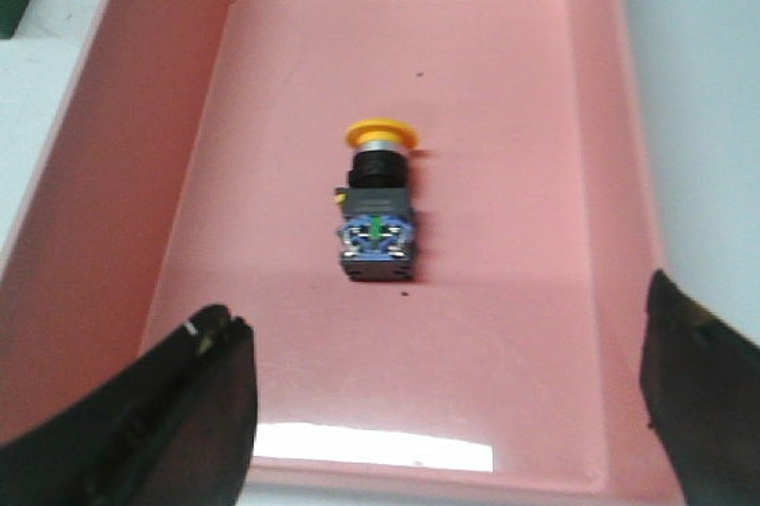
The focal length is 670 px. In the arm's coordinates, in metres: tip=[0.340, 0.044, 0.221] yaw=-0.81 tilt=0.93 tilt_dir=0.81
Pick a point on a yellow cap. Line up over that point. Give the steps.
Yellow cap: pixel (394, 130)
Where the gripper would land: (480, 495)
Offset right in the picture ~ -0.035 m
Offset up in the picture ~ 0.167 m
Picture right, in the arm's axes = (cos(yaw), sin(yaw)) = (cos(-0.81), sin(-0.81)) = (0.689, -0.724)
Picture up, in the arm's axes = (-sin(yaw), cos(yaw)) = (0.724, 0.689)
Move = offset right * picture right + offset up * picture up = -0.035 * (0.689, -0.724) + 0.167 * (0.724, 0.689) = (0.097, 0.140) m
New position = tip + move = (0.340, 0.044) + (0.097, 0.140) = (0.437, 0.184) m
Distance to move = sqrt(0.097**2 + 0.140**2) = 0.170 m
Already lined up (within 0.02 m)? 0.170 >= 0.02, so no
